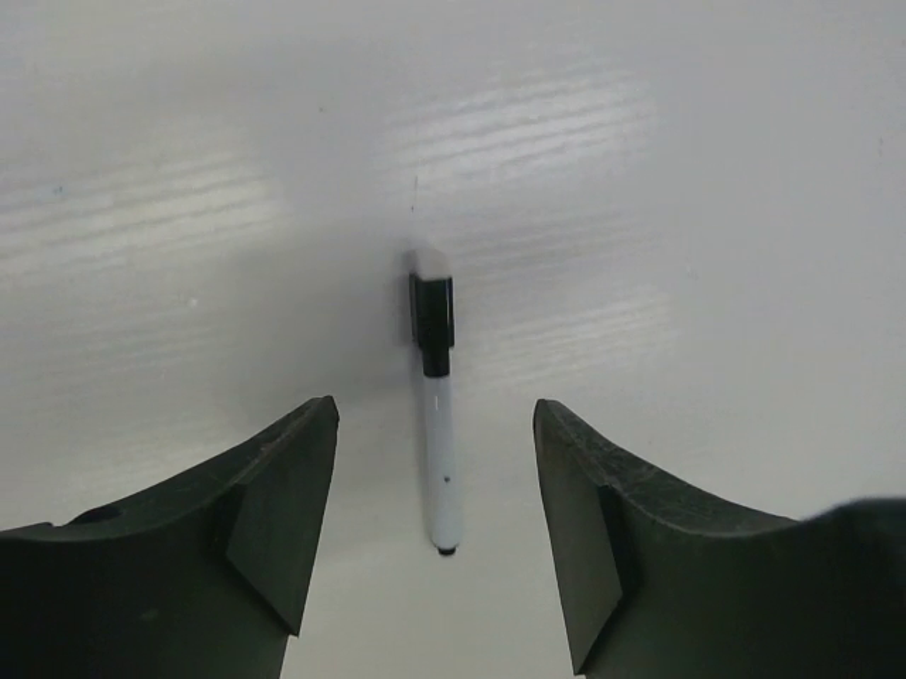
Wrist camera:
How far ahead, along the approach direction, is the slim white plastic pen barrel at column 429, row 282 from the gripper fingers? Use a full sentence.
Ignoring sideways offset, the slim white plastic pen barrel at column 429, row 282 is ahead of the fingertips along the approach axis by 4.2 cm.

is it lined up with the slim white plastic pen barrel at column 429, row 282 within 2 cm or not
Yes

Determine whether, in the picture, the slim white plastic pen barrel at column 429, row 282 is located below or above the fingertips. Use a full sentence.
The slim white plastic pen barrel at column 429, row 282 appears above the fingertips in the picture.

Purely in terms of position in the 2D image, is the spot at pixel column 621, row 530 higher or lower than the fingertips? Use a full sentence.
The spot at pixel column 621, row 530 is lower in the 2D image.

